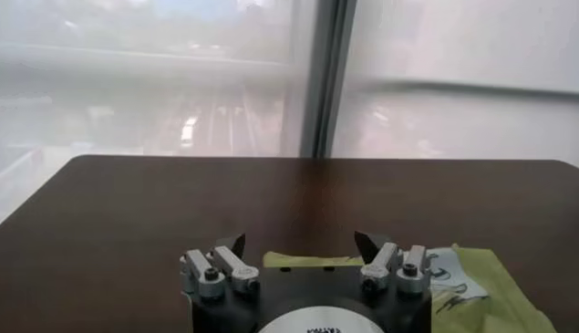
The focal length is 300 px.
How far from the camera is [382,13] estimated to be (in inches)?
27.39

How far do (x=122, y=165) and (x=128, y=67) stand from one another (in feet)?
0.78

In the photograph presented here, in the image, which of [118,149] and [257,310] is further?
[118,149]

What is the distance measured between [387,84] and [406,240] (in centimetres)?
47.2

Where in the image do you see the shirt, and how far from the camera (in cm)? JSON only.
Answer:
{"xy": [485, 293], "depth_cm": 34.2}

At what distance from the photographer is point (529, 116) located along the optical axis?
88.1 cm

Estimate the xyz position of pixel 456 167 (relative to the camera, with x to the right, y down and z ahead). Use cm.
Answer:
(37.5, 0.2, 67.0)

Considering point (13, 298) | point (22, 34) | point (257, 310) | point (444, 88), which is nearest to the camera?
point (257, 310)

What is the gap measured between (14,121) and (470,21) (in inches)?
42.61

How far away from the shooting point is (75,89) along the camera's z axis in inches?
25.56

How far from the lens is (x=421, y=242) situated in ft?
1.45

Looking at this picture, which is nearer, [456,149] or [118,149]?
[118,149]

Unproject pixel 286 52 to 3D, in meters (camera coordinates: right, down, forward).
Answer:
(-0.007, -0.266, 0.701)

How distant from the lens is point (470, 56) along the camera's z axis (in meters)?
0.78

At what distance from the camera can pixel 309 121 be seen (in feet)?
2.60

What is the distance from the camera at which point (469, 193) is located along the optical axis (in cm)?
57.6

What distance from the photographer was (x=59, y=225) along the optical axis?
0.41 m

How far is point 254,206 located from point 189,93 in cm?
36.5
